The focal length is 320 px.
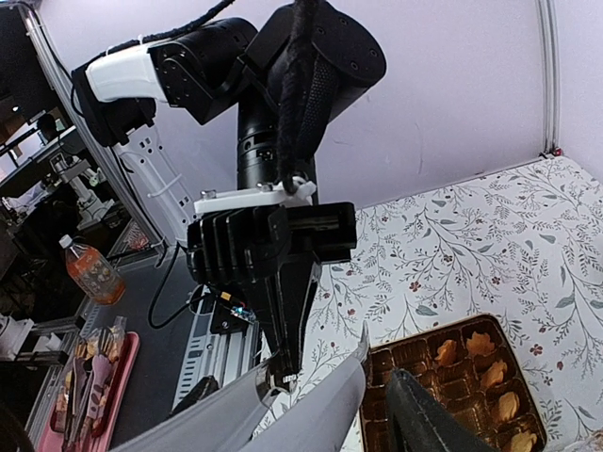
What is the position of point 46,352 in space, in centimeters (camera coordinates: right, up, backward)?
(-65.1, -32.7, -59.2)

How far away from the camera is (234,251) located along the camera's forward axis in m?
0.106

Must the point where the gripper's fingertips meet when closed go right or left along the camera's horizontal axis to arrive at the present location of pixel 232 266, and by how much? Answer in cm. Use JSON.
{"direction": "left", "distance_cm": 2.6}

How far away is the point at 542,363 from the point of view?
0.955ft

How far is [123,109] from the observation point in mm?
368

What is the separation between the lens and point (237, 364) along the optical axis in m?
0.456

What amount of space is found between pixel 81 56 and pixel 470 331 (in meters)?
0.841

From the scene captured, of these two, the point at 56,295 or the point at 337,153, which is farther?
the point at 56,295

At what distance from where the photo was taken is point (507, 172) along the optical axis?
0.586m

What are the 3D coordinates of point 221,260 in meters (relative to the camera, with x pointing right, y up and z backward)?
(-0.028, -0.013, -0.109)

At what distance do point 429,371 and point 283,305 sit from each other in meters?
0.228

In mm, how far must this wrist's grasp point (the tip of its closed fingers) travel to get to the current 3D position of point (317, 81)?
144

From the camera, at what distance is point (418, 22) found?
491 millimetres

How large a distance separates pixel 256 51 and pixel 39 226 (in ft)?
12.304

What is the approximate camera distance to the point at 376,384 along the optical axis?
0.327 m

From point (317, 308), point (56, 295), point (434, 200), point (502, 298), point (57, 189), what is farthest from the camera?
point (57, 189)

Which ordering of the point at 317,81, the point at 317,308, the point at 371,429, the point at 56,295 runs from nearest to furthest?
the point at 317,81 → the point at 371,429 → the point at 317,308 → the point at 56,295

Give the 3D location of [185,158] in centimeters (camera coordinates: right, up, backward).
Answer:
(-26.2, 14.6, -67.6)

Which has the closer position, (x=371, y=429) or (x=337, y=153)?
(x=371, y=429)

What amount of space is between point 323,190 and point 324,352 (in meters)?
0.378

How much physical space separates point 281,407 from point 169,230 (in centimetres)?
55.7

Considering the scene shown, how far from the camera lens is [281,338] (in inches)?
7.26

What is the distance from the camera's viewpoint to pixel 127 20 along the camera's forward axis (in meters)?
0.474

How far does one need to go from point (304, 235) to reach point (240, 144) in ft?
0.270

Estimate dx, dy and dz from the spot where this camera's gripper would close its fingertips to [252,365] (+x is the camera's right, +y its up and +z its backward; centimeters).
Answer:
(-7.7, -16.1, -35.4)

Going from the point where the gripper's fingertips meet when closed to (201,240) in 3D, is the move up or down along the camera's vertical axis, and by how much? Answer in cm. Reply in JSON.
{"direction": "up", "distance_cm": 4.6}
